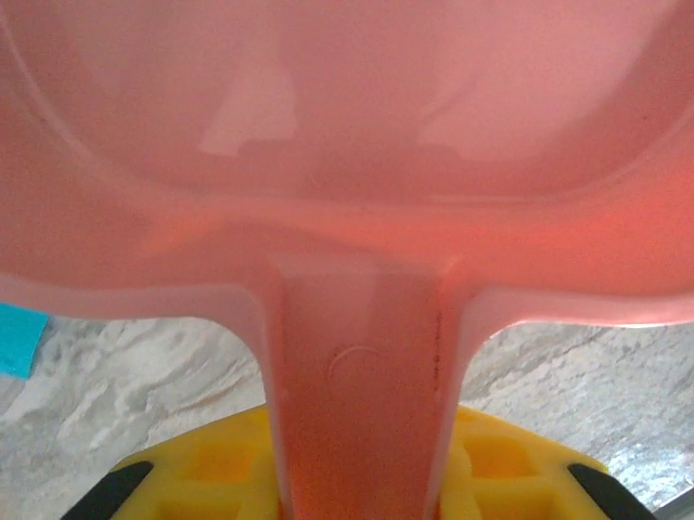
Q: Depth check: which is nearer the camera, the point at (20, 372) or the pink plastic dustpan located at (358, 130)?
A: The pink plastic dustpan located at (358, 130).
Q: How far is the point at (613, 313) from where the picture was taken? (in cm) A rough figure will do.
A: About 6 centimeters.
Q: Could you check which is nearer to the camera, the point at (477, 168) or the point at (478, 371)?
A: The point at (477, 168).
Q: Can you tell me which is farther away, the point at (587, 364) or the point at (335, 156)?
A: The point at (587, 364).
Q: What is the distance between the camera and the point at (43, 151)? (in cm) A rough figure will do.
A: About 7 centimeters.
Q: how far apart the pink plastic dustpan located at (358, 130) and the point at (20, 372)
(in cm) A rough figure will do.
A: About 11 centimeters.
